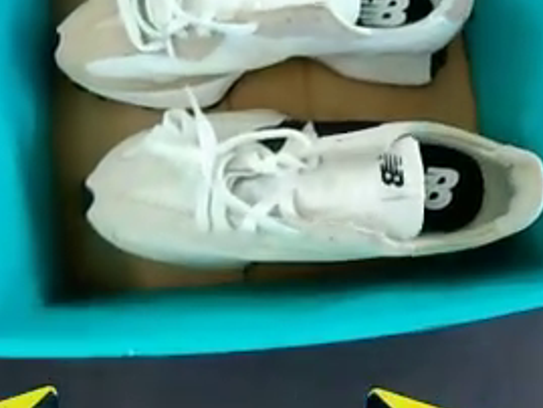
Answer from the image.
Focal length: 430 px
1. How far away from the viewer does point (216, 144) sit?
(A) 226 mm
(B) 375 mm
(A) 226 mm
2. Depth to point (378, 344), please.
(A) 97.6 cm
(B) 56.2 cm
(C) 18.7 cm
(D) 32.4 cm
(D) 32.4 cm
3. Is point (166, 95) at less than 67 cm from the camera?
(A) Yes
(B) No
(A) Yes
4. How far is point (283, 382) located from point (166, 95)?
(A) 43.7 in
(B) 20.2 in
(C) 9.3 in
(C) 9.3 in
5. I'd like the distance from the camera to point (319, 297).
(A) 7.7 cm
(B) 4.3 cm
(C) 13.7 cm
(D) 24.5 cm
(D) 24.5 cm
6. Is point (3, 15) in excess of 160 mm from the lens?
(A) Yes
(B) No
(A) Yes
